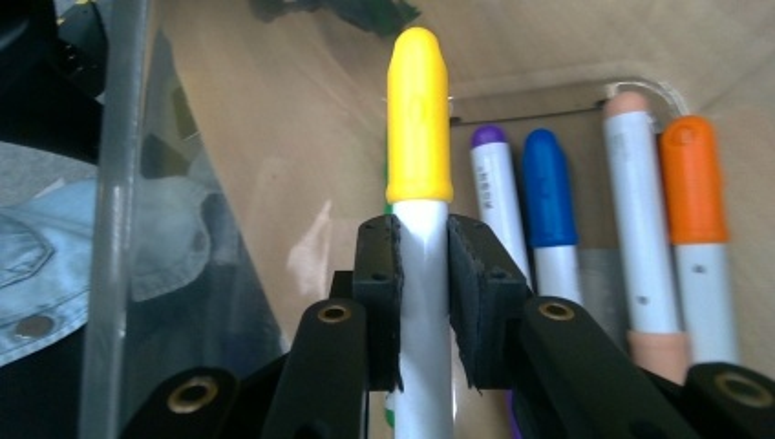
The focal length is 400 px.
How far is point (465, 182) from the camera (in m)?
0.183
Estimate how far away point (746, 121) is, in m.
0.153
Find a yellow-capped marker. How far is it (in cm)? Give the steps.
Location: (419, 117)
Endpoints: (388, 114), (448, 114)
Apparent size = 448 - 388 = 60 px
Real size ≈ 1.7 cm
Distance from the camera = focal length * real size / apparent size = 400 * 1.7 / 60 = 11.3 cm
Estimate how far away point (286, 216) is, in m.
0.209
